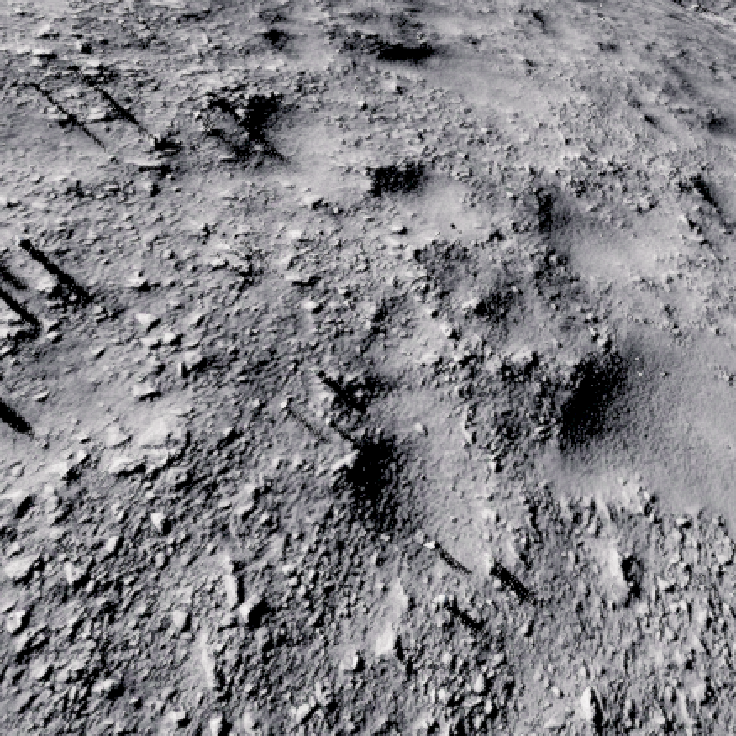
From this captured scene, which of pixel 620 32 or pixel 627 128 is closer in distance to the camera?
pixel 627 128

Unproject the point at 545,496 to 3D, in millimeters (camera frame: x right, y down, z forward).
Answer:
(761, 555, 2281)

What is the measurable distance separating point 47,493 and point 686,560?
8.20 ft

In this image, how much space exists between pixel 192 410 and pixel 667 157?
5414mm

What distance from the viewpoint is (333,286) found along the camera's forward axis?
2774 mm

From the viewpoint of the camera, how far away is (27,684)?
4.66ft

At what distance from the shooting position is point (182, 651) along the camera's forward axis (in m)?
1.56

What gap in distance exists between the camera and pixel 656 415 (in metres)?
2.83

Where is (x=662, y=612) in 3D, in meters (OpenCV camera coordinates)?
(1.17, 0.97, 2.09)

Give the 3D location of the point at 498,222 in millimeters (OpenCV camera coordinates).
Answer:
(886, -980, 3667)

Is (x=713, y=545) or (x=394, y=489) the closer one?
(x=394, y=489)

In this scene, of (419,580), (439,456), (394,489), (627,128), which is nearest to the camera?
(419,580)

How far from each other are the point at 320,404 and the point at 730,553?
6.39ft

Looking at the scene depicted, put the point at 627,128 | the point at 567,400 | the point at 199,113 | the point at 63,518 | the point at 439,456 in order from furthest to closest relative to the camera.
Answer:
the point at 627,128, the point at 199,113, the point at 567,400, the point at 439,456, the point at 63,518

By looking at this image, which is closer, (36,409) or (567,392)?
(36,409)

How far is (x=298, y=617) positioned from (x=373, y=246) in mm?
2056

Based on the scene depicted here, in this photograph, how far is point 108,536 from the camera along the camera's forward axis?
1702 millimetres

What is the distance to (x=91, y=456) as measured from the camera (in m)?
1.86

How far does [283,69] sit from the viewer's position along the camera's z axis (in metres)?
4.24

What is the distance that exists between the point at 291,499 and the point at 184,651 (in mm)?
584

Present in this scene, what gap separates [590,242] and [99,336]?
3231mm

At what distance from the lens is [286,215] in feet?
10.0

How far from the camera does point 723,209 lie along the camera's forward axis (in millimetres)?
4920
